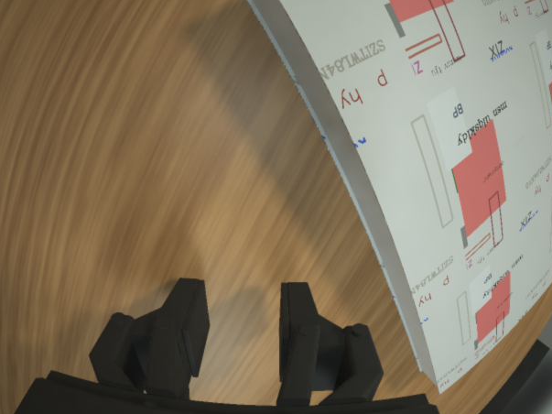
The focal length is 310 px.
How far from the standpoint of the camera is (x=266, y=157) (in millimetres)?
109

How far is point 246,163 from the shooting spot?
0.107 meters

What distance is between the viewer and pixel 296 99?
0.105 meters

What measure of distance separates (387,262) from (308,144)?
0.063 metres

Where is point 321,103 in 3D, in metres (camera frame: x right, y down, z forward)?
(0.015, -0.033, 0.096)

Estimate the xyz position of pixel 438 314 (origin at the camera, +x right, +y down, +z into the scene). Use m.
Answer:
(0.076, 0.050, 0.126)

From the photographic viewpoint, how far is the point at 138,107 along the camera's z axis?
0.301 ft

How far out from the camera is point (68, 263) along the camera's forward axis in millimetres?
100

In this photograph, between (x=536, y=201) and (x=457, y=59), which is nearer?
(x=457, y=59)

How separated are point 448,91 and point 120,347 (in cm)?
13.2

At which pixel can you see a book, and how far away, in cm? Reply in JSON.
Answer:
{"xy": [443, 144], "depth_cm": 9.8}

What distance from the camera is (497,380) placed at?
248 millimetres

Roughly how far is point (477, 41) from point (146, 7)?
119 mm

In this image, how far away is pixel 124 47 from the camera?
8.4 centimetres

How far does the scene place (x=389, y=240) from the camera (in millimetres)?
112

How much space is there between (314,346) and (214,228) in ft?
0.182
